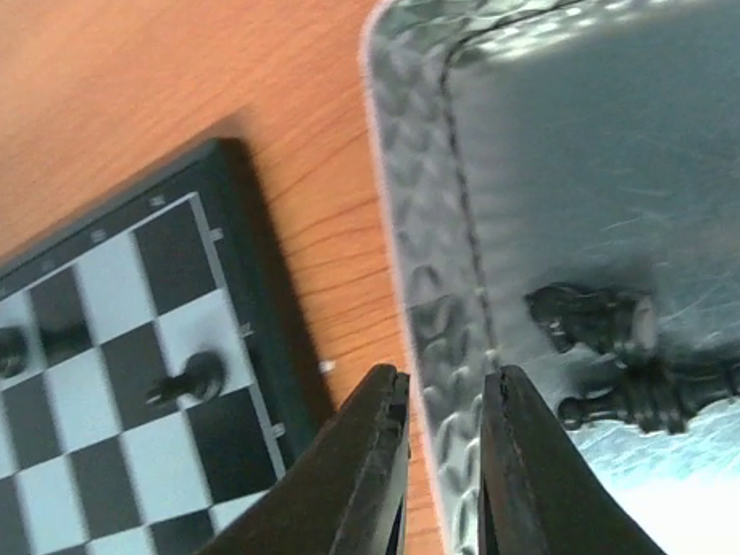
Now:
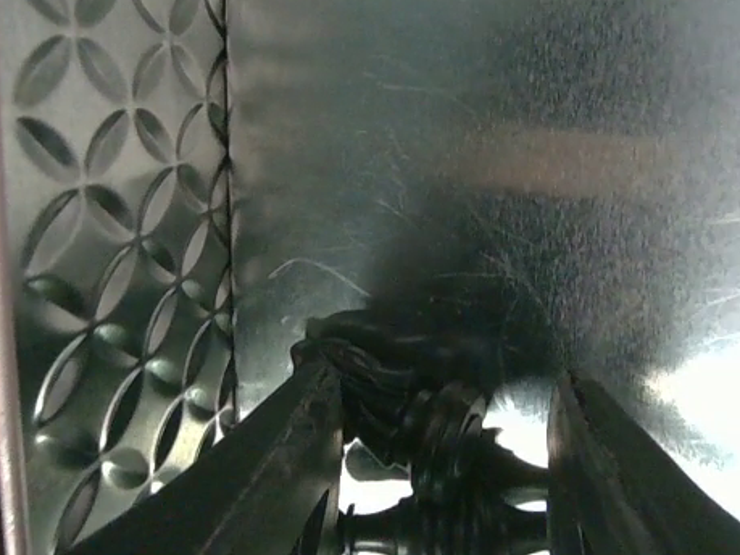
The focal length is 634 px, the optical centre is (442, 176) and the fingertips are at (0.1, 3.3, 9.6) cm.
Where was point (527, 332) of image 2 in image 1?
[669, 249]
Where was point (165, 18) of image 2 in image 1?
[427, 114]
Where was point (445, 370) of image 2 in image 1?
[623, 288]
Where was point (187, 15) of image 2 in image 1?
[436, 113]
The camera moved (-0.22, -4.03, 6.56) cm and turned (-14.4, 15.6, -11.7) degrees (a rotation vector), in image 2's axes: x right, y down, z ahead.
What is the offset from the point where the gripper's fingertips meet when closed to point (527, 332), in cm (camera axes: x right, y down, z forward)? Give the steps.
Match in image 1: (669, 249)
Lens distortion: small
With the camera's turn undone = (669, 249) rotated by (14.4, -15.6, 11.7) degrees = (485, 114)
Shift in y = 114 - 332 = -218 px
Pixels from centre = 114 - 176 = -62 px
Depth = (focal length · move down - pixels from centre · move ahead) / shift = (634 · (-4.03) - (-62) · 6.56) / (-218) = (-2555.02 - (-406.72)) / (-218) = -2148.3 / (-218) = 9.9 cm
Right of the camera = (x - centre x) · depth / focal length = (527 - 442) · 9.9 / 634 = 1.3 cm
Down from the camera = (y - centre y) · depth / focal length = (332 - 176) · 9.9 / 634 = 2.4 cm
Offset = (right, down, depth) - fingertips = (1.3, 2.4, 9.9) - (0.1, 3.3, 9.6) = (1.2, -0.9, 0.3) cm
Between the fingers? maybe
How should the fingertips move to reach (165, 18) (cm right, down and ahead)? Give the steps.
Match in image 1: (427, 114)
Lens distortion: small
With the camera's turn undone = (427, 114) rotated by (14.4, -15.6, 11.7) degrees = (275, -82)
Shift in x = 275 - 165 = 110 px
Pixels from centre = 275 - 442 = -167 px
Depth = (focal length · move right - pixels from centre · move ahead) / shift = (634 · (-0.22) - (-167) · 6.56) / 110 = (-139.48 - (-1095.52)) / 110 = 956.04 / 110 = 8.7 cm
Right of the camera = (x - centre x) · depth / focal length = (165 - 442) · 8.7 / 634 = -3.8 cm
Down from the camera = (y - centre y) · depth / focal length = (18 - 176) · 8.7 / 634 = -2.2 cm
Offset = (right, down, depth) - fingertips = (-3.8, -2.2, 8.7) - (0.1, 3.3, 9.6) = (-3.9, -5.5, -0.9) cm
Between the fingers? no
